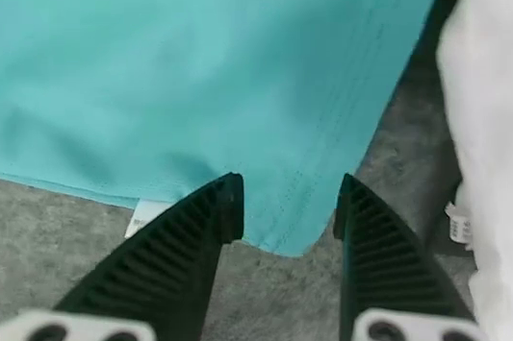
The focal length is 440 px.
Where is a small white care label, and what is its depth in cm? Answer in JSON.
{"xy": [460, 231], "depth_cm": 16.4}
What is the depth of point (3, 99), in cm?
15.3
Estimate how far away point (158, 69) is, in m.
0.150
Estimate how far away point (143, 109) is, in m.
0.156
